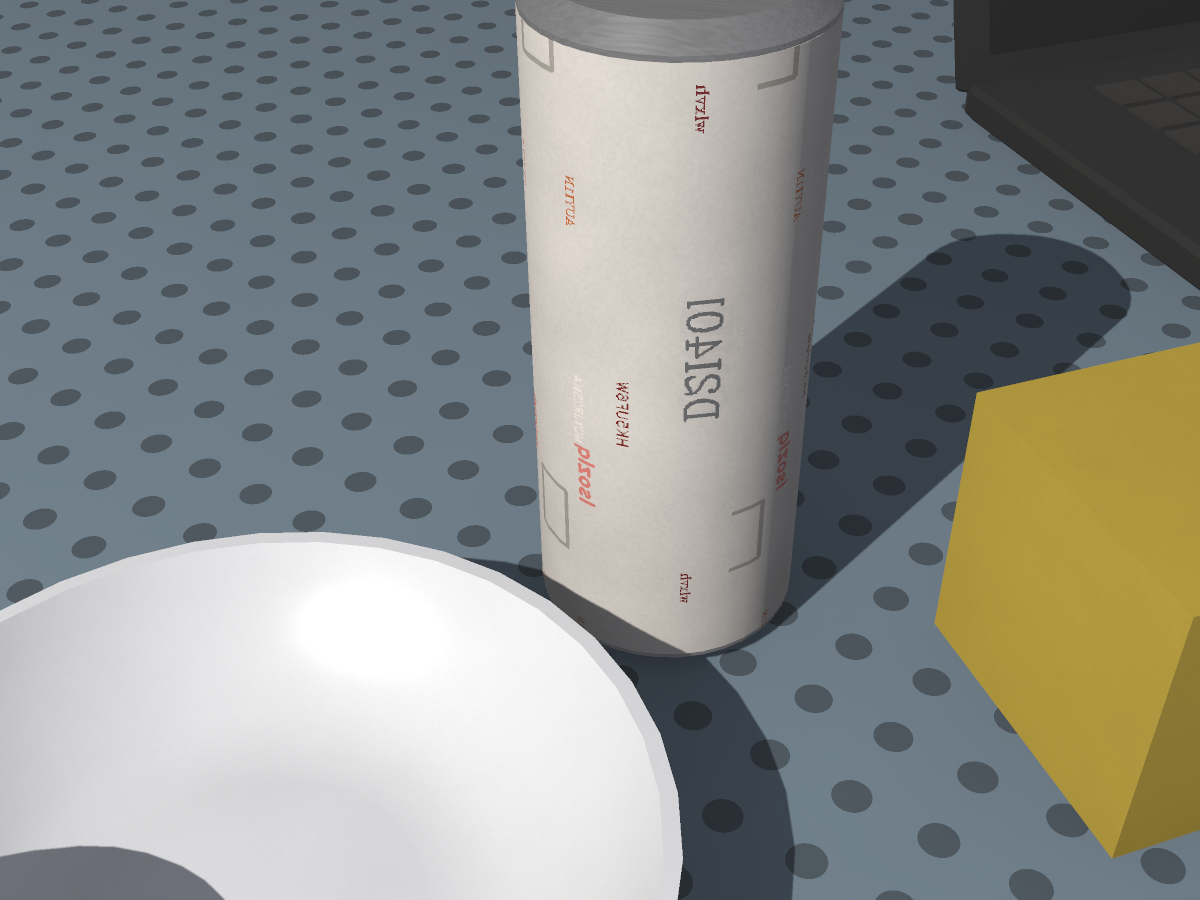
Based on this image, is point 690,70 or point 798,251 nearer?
point 690,70

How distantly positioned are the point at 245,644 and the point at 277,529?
0.053m

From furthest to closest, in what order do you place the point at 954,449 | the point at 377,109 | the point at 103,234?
the point at 377,109, the point at 103,234, the point at 954,449

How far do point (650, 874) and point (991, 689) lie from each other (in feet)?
0.310

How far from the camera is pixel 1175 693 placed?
22.7 cm

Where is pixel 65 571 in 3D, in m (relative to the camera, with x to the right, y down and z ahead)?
(-0.118, 0.027, 0.315)

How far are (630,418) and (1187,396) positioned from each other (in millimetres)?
103

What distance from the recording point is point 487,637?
0.880 feet

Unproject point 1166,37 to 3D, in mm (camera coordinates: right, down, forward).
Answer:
(202, -147, 507)

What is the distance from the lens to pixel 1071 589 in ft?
0.809

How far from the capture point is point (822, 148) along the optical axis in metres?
0.234

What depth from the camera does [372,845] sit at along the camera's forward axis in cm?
25.1

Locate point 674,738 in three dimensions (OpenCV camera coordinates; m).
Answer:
(0.014, 0.056, 0.275)

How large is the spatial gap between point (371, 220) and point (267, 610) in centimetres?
19.2

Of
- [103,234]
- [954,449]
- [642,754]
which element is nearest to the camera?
[642,754]

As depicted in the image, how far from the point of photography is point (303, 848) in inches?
9.89

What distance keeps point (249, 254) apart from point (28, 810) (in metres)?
0.211

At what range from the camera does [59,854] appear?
0.251m

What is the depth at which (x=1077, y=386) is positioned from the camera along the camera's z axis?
0.264 m

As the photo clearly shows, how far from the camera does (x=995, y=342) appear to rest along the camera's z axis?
1.258 ft

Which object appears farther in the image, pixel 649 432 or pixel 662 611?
pixel 662 611

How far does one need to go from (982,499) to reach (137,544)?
18.5 centimetres

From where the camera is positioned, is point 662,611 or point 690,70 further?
point 662,611
